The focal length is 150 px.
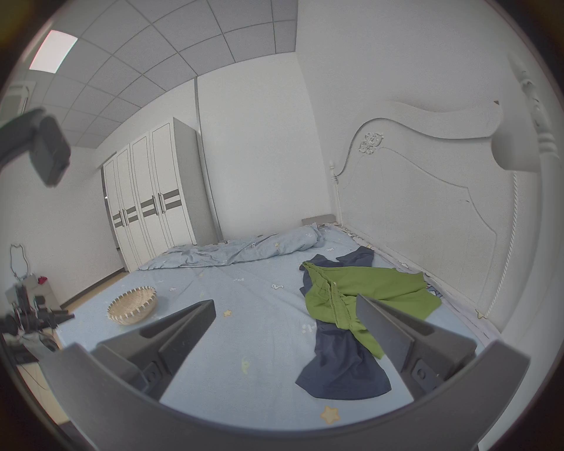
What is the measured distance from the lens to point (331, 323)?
13.65 inches

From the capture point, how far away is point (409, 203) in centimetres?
45.8

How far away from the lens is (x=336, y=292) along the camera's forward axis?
39.8 cm

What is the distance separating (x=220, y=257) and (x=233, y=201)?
44.72 inches

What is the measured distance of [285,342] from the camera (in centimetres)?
34.4

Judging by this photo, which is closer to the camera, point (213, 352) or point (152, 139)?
point (213, 352)

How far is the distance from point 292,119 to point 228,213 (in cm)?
149.5

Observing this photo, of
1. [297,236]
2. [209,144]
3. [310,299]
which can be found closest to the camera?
[310,299]

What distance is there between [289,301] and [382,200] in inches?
24.20

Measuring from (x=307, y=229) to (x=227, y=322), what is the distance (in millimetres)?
834

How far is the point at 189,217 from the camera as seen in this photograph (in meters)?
1.502

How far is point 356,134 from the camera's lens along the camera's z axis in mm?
714

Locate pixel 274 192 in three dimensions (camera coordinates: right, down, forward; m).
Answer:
(-0.085, -0.426, 1.927)

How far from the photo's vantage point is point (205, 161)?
184.8cm

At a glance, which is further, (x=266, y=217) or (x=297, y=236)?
(x=266, y=217)

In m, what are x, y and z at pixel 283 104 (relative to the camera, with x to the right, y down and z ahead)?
(0.037, -1.597, 1.674)

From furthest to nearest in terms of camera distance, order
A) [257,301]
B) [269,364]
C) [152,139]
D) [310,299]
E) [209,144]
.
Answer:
[209,144]
[152,139]
[257,301]
[310,299]
[269,364]

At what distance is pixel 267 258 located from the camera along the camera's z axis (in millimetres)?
948

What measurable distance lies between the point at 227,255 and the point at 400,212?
1.014 metres

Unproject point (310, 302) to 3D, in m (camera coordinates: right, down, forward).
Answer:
(0.089, 0.234, 0.434)

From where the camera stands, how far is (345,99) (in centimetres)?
71.6

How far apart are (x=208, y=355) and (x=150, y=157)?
206.6cm
